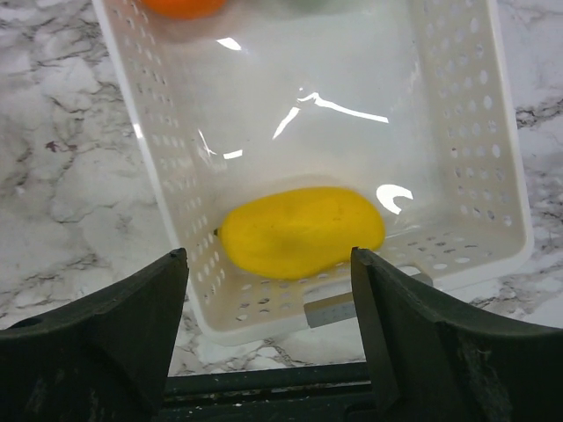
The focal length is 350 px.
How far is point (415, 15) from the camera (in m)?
0.252
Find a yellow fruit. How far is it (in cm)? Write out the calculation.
Pixel: (290, 235)
Endpoints: (229, 255), (374, 207)
Size in pixels = sqrt((374 - 229)^2 + (255 - 207)^2) = 153 px
True size ≈ 10.8 cm
Depth = focal length * true size / size in pixels = 350 * 10.8 / 153 = 24.7 cm
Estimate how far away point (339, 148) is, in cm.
27.3
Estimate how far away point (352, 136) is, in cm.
27.2
